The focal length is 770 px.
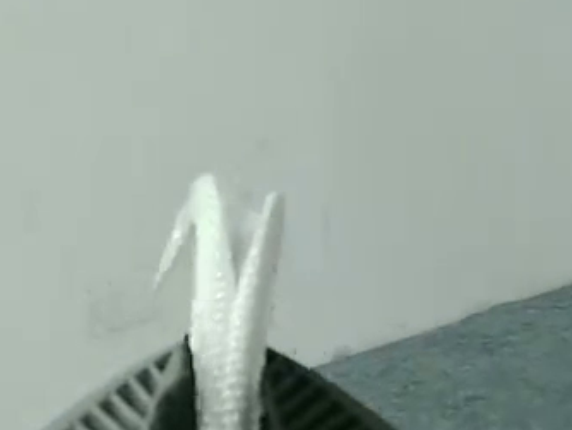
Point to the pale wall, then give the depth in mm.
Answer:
[490, 14], 487 mm

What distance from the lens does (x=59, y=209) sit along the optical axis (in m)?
0.483

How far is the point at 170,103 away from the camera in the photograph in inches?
18.89

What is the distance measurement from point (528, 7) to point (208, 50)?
20.1cm

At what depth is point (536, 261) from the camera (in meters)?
0.560

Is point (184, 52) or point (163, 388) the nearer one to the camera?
point (163, 388)

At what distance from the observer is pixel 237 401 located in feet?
0.401

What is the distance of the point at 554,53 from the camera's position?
50.2 cm

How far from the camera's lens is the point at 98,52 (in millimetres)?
464

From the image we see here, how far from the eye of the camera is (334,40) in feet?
1.576

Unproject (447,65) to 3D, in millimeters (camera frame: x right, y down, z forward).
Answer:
(103, -95, 496)

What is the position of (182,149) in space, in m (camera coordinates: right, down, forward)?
(-0.066, -0.041, 0.489)

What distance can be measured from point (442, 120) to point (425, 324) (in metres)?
0.149

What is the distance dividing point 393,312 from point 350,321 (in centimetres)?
3.2

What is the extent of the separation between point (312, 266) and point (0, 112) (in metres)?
0.223

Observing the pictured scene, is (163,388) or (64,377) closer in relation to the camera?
(163,388)

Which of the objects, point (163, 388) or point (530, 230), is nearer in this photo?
point (163, 388)

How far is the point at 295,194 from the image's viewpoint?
0.511m
